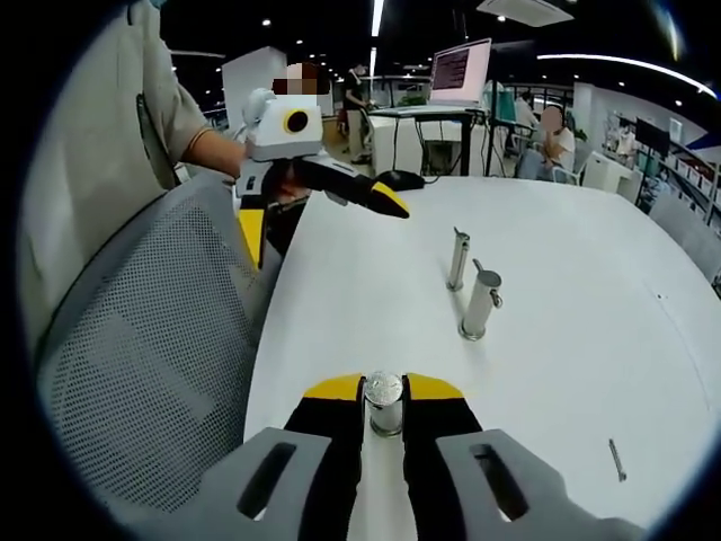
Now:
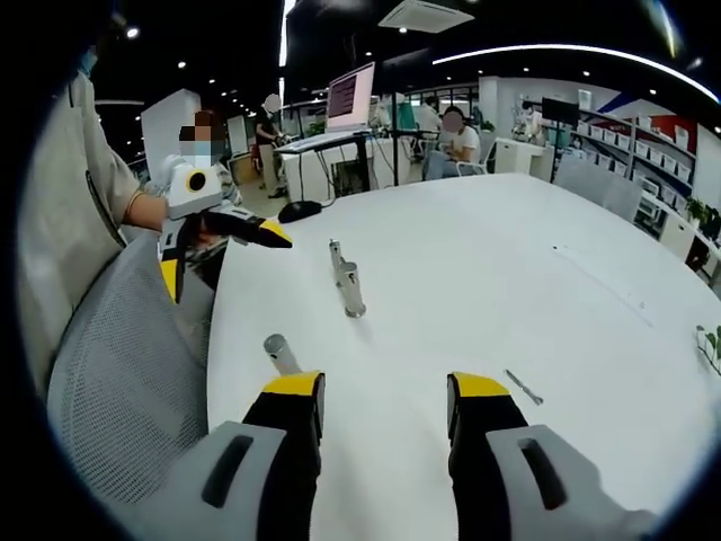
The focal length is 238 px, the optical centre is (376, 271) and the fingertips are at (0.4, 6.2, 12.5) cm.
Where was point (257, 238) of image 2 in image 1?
[364, 200]
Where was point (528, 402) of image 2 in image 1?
[613, 476]
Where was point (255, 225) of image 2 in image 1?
[365, 185]
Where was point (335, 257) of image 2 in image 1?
[460, 254]
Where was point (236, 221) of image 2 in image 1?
[337, 176]
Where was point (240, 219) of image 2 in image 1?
[345, 174]
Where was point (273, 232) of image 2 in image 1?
[387, 197]
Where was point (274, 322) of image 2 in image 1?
[351, 314]
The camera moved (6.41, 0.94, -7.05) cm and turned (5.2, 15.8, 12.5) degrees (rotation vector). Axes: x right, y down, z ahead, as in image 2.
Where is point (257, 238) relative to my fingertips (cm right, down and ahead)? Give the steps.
Match in image 1: (364, 200)
Lens distortion: too large to triangulate
Estimated depth ≈ 25.4 cm
Right of the camera ≈ -14.1 cm
Down from the camera ≈ -3.9 cm
From the fingertips = (right, down, depth) − fingertips = (-14.1, -3.9, 25.4) − (0.4, 6.2, 12.5) = (-14.5, -10.1, 12.9) cm
Would closing now pinch that exact spot? no
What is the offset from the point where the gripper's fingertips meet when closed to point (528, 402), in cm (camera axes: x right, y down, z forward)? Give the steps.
Match in image 1: (613, 476)
Lens distortion: too large to triangulate
Estimated depth ≈ 16.0 cm
Right of the camera ≈ 13.8 cm
Down from the camera ≈ 12.0 cm
From the fingertips = (right, down, depth) − fingertips = (13.8, 12.0, 16.0) − (0.4, 6.2, 12.5) = (13.4, 5.8, 3.5) cm
Would closing now pinch that exact spot? no
